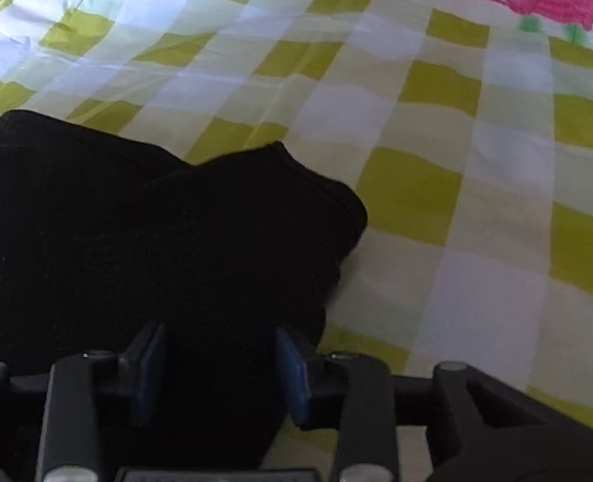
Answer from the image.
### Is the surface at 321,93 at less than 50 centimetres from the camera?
Yes.

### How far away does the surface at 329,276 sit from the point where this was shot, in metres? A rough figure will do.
0.20 metres or so.

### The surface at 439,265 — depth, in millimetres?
237 millimetres.

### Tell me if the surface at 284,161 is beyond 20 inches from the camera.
No.

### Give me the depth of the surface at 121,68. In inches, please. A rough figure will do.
15 inches from the camera.

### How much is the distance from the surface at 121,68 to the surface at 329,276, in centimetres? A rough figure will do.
Just about 28 centimetres.

